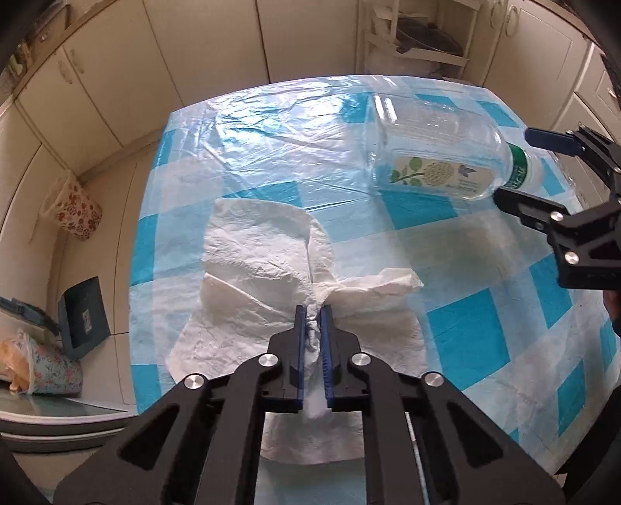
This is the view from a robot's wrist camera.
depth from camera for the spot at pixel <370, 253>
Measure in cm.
14.5 centimetres
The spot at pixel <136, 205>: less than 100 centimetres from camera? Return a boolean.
true
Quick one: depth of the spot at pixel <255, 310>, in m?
0.125 metres
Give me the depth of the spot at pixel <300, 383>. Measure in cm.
7.1 centimetres
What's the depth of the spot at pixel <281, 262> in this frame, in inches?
5.1 inches
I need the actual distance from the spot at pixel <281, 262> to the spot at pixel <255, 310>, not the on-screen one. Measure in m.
0.030 metres
